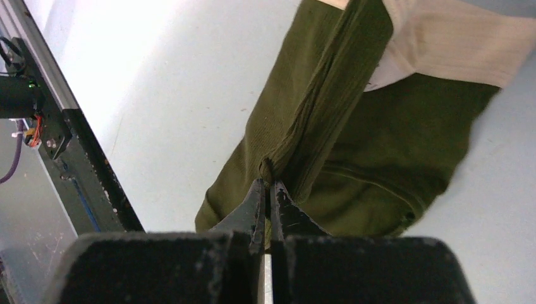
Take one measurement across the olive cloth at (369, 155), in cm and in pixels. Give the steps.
True size ≈ 15.3 cm
Edges: (258, 100), (442, 192)
Size in pixels = √((442 - 258)² + (192 - 100)²) = 206 px
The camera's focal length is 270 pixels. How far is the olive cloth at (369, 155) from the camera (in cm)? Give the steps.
Depth = focal length · true size / size in pixels = 270 · 15.3 / 206 = 20.1 cm
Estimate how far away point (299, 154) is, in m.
0.145
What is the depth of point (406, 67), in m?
0.173
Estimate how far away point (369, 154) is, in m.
0.192
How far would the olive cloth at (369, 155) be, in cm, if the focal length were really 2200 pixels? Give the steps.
Depth = focal length · true size / size in pixels = 2200 · 15.3 / 206 = 163.4 cm
